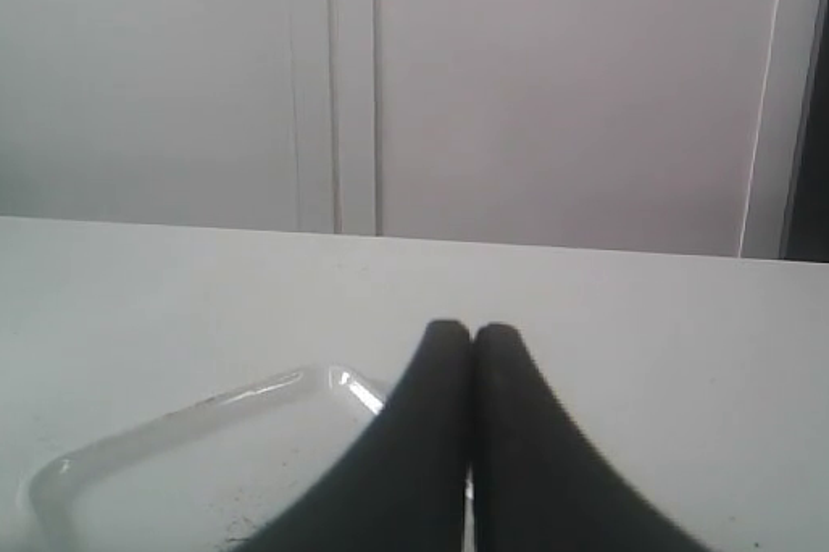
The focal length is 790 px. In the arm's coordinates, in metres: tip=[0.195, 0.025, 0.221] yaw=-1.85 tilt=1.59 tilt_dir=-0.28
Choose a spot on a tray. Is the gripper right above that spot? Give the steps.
Tray: pixel (137, 489)
Spot straight below the gripper: below the picture
Offset right in the picture ≈ -0.177 m
Offset up in the picture ≈ 0.249 m
Picture right, in the arm's axes = (cos(yaw), sin(yaw)) = (cos(-1.85), sin(-1.85)) = (-0.276, -0.961)
Picture up, in the arm's axes = (-sin(yaw), cos(yaw)) = (0.961, -0.276)
Move = offset right × picture right + offset up × picture up = -0.177 × (-0.276, -0.961) + 0.249 × (0.961, -0.276) = (0.288, 0.101) m
Target = tip + move = (0.195, 0.025) + (0.288, 0.101) = (0.483, 0.126) m
Length of the move = √(0.288² + 0.101²) = 0.305 m
Lined up (within 0.02 m)? 0.305 ≥ 0.02, so no
